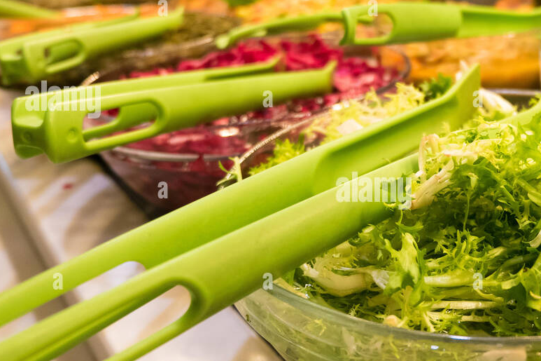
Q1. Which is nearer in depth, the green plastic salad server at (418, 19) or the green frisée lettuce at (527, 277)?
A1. It's the green frisée lettuce.

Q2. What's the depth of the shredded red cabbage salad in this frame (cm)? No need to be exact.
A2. It's roughly 61 cm from the lens.

